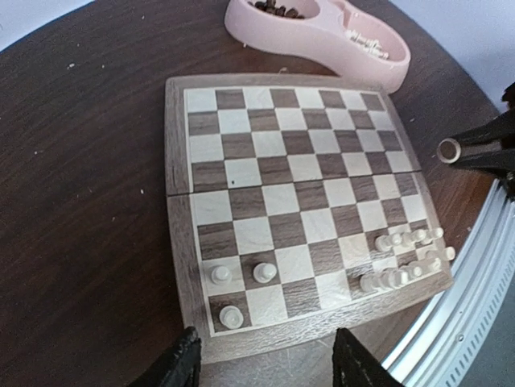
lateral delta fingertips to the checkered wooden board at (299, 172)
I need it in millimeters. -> right: 30
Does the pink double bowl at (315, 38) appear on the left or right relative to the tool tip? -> right
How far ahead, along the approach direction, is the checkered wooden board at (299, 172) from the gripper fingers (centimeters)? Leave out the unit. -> 18.3
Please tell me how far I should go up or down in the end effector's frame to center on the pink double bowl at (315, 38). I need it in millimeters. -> up: 159
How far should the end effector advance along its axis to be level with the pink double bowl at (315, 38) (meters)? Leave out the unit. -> 0.329
